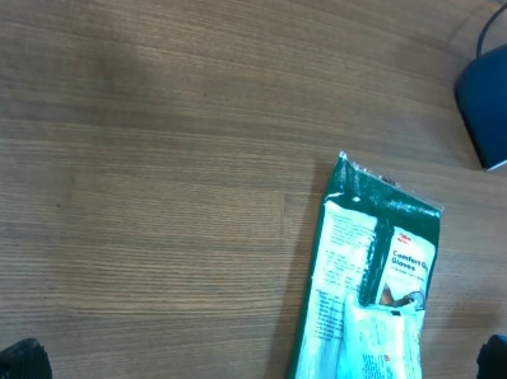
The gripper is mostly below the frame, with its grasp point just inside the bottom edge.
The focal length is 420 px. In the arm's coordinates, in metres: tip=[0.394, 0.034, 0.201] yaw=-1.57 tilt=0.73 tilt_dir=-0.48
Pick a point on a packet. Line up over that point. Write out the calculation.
Packet: at (378, 221)
Where the gripper would land: (145, 312)
Error right in the image: about 0.197 m
Error up in the image: about 0.079 m
Image right, in the arm's axes = (cos(yaw), sin(yaw)) = (cos(-1.57), sin(-1.57)) = (0.001, -1.000)
Image up, in the arm's axes = (-sin(yaw), cos(yaw)) = (1.000, 0.001)
Move = error right * image right + error up * image up = 0.197 * (0.001, -1.000) + 0.079 * (1.000, 0.001) = (0.079, -0.197) m
Target = tip + move = (0.394, 0.034) + (0.079, -0.197) = (0.473, -0.163) m
Distance to move = sqrt(0.079^2 + (-0.197)^2) = 0.212 m
Lined up already (within 0.02 m)? 0.212 >= 0.02, so no
